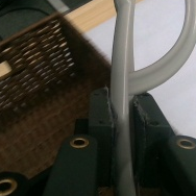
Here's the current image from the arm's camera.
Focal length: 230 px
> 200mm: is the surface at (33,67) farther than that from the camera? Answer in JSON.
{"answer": true}
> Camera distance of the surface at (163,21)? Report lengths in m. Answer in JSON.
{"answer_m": 0.43}
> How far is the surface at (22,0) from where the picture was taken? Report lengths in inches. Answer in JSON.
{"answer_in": 66}
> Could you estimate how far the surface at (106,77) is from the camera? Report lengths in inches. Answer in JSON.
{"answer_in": 11}
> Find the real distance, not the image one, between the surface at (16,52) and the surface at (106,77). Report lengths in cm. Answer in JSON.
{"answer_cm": 13}
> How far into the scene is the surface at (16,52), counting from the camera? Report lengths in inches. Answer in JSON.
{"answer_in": 12}
